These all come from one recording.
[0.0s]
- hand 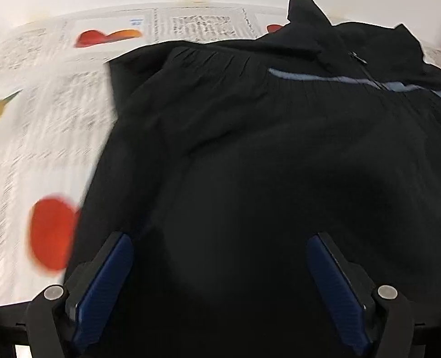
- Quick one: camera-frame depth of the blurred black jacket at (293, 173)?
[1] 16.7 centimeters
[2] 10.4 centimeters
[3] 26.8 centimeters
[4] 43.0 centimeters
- [1]
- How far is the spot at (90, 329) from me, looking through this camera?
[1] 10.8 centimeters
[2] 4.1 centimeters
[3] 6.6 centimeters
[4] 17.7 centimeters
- [3]
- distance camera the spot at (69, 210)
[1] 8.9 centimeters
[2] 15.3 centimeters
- [2]
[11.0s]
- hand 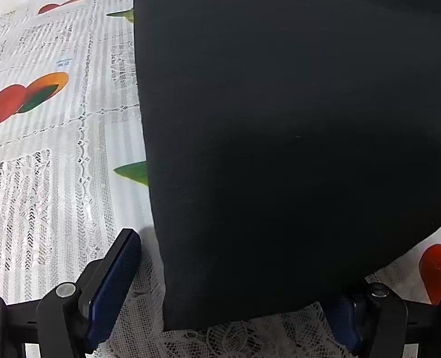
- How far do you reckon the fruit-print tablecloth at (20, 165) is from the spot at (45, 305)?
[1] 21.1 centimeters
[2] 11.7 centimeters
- [2]
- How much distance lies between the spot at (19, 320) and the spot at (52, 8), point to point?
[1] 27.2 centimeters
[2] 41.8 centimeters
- [2]
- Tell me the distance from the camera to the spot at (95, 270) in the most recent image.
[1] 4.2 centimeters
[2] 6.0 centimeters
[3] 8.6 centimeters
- [3]
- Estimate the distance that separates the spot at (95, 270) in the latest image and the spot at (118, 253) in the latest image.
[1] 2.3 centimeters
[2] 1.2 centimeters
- [2]
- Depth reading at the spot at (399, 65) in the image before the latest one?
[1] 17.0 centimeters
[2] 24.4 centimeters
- [2]
